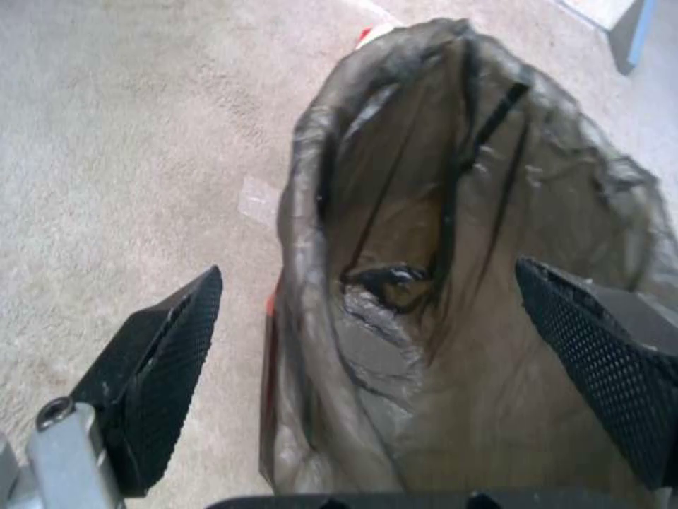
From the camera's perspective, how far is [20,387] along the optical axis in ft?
0.987

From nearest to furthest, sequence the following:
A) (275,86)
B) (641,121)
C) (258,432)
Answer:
(258,432)
(275,86)
(641,121)

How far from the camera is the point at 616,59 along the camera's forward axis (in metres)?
0.915

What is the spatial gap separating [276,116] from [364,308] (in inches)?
9.60

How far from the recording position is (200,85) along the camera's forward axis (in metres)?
0.472

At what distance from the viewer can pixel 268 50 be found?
0.535 m

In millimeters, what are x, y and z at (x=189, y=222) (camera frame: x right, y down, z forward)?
(-169, -33, 402)

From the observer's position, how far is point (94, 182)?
0.382 meters

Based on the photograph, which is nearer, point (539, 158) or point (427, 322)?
point (539, 158)

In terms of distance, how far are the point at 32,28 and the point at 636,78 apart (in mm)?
1282

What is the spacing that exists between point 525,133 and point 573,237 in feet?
0.243

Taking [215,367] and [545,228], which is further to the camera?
[215,367]

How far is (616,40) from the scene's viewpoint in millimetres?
933

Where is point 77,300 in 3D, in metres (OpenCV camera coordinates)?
(-0.253, 0.030, 0.338)

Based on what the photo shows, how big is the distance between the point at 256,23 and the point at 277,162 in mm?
201

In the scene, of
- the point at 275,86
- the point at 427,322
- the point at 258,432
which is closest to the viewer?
the point at 258,432

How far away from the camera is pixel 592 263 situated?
0.862 feet

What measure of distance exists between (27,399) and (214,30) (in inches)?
16.46

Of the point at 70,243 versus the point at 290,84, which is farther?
the point at 290,84

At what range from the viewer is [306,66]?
550 millimetres

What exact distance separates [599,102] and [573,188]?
0.723 metres

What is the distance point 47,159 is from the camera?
1.229 ft

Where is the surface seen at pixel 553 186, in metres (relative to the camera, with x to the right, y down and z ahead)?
(0.174, -0.044, 0.275)
